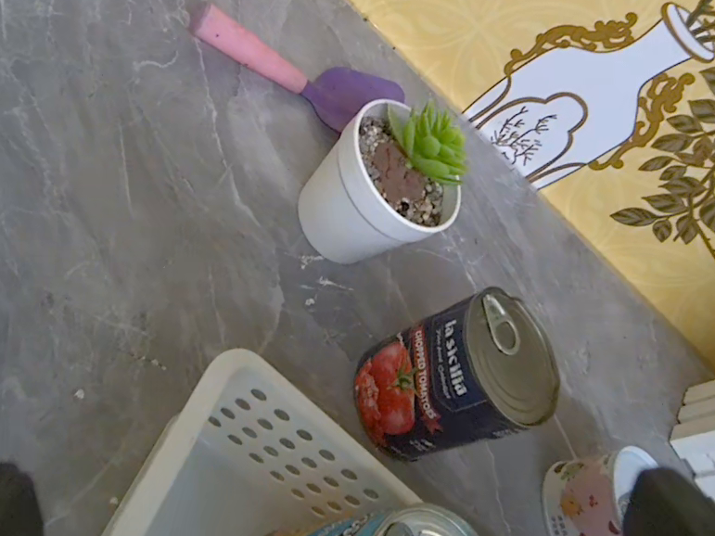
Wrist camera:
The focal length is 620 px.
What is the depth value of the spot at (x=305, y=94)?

~49.0 centimeters.

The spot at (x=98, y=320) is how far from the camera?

~33.9 centimeters.

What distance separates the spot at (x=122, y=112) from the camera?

~38.8 centimeters.

